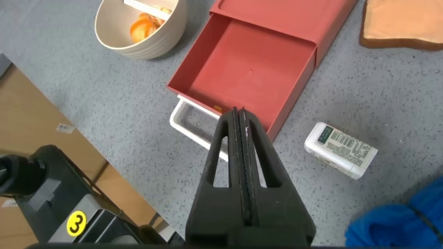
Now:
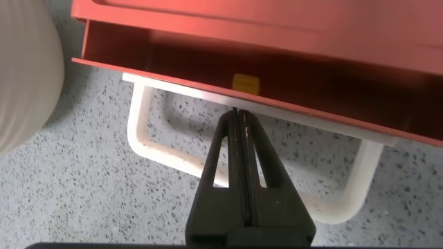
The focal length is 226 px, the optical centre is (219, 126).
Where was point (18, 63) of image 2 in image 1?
[178, 22]
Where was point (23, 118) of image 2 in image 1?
[166, 43]
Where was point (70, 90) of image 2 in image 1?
[176, 47]
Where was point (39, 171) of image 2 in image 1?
[142, 80]
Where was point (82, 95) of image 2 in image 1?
[181, 50]
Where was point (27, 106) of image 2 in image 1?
[170, 39]
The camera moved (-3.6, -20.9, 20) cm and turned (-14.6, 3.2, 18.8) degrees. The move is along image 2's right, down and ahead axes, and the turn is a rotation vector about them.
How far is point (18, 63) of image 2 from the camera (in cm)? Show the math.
Match in image 1: (178, 22)
Lens distortion: small
With the camera's turn undone = (178, 22) rotated by (14.6, -3.2, -18.8) degrees = (109, -34)
Shift in y = -34 - 63 = -97 px
Pixels from centre = -34 - 126 = -160 px
Depth = (focal length * move down - pixels from centre * move ahead) / shift = (226 * (-20.9) - (-160) * 20) / (-97) = (-4723.4 - (-3200)) / (-97) = -1523.4 / (-97) = 15.7 cm
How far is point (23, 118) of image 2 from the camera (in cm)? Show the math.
Match in image 1: (166, 43)
Lens distortion: small
With the camera's turn undone = (166, 43) rotated by (14.6, -3.2, -18.8) degrees = (107, -3)
Shift in y = -3 - 118 = -121 px
Pixels from centre = -3 - 126 = -129 px
Depth = (focal length * move down - pixels from centre * move ahead) / shift = (226 * (-20.9) - (-129) * 20) / (-121) = (-4723.4 - (-2580)) / (-121) = -2143.4 / (-121) = 17.7 cm
